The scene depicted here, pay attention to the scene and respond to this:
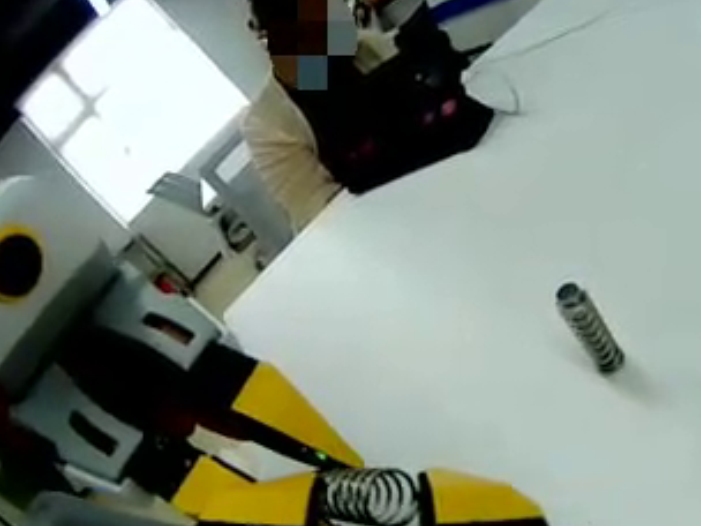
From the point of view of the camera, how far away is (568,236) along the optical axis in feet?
1.011

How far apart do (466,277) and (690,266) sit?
0.173 metres

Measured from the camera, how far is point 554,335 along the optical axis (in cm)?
25.9

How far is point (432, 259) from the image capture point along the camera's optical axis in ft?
1.365

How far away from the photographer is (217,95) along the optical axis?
419.2 cm

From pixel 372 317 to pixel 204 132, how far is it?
13.931 ft

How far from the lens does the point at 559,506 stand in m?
0.183

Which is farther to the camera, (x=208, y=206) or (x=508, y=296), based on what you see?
(x=208, y=206)

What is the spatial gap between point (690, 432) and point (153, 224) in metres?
4.611

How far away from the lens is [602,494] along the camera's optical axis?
172mm

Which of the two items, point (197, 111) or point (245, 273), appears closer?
point (245, 273)

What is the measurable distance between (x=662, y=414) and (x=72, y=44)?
4936 mm

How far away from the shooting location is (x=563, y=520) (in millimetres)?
177

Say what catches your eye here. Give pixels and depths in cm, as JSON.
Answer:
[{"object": "table", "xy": [549, 183], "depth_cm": 36.7}]

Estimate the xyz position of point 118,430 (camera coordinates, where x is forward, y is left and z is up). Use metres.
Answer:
(0.146, 0.079, -0.057)

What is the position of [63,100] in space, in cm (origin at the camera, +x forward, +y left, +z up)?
(377.5, 269.8, 148.2)

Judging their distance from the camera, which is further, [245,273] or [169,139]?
[169,139]

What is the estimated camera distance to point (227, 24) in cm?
406.5
